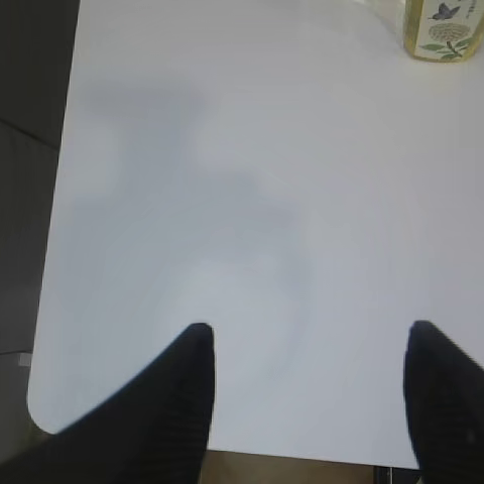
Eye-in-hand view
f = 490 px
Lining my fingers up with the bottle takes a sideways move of 0.10 meters to the right.
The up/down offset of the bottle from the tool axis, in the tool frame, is 0.07 meters up.
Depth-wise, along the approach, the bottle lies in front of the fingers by 0.28 meters.
